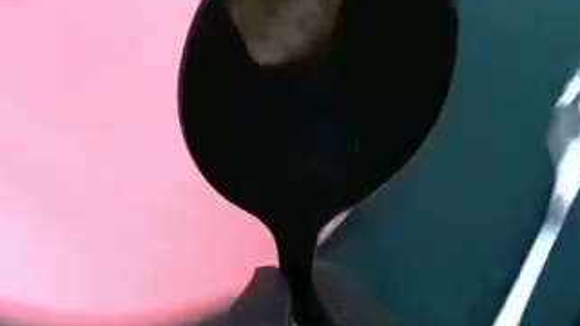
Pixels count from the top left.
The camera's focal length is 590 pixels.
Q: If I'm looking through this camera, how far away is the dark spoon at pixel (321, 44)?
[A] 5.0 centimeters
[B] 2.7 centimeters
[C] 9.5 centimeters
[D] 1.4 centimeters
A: C
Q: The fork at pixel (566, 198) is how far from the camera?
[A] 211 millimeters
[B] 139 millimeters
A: A
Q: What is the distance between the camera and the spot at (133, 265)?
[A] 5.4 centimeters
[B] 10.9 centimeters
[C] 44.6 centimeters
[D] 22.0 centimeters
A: D
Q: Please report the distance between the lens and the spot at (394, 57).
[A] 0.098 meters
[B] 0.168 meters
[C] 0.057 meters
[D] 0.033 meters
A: A
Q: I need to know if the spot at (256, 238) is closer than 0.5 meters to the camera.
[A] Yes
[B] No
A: A
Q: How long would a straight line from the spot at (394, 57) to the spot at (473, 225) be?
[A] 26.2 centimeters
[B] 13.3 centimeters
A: B
